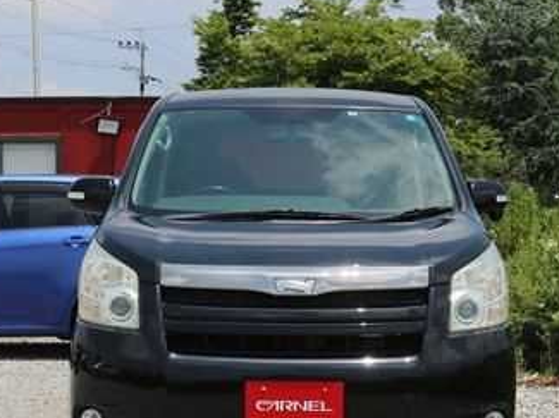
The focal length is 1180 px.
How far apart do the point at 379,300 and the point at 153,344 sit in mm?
900

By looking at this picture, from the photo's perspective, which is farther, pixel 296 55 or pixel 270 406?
pixel 296 55

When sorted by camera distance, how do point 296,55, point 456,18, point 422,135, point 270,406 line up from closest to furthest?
point 270,406, point 422,135, point 296,55, point 456,18

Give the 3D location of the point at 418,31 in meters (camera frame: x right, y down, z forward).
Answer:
(3.27, -4.14, 27.91)

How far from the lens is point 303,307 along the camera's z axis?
4.57 metres

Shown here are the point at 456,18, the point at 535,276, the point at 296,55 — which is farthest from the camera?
the point at 456,18

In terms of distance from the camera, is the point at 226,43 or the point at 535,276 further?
the point at 226,43

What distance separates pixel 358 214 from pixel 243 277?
951 millimetres

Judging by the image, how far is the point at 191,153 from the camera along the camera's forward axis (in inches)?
225

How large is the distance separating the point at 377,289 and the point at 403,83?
23250mm

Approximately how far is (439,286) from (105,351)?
135cm

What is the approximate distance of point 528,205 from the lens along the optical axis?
13.4m

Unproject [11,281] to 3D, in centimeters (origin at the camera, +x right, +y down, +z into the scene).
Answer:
(-229, 62, 1009)

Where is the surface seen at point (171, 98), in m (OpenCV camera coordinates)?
(-0.56, -0.57, 6.20)

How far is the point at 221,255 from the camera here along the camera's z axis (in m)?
4.68

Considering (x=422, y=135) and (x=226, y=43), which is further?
(x=226, y=43)

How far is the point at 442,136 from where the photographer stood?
5.98 meters

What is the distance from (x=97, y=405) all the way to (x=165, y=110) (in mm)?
1821

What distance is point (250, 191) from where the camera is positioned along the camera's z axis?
553 centimetres

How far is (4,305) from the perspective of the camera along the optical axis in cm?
1009

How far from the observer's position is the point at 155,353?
4599mm

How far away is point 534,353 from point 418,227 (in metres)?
4.36

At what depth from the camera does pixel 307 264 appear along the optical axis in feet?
15.2
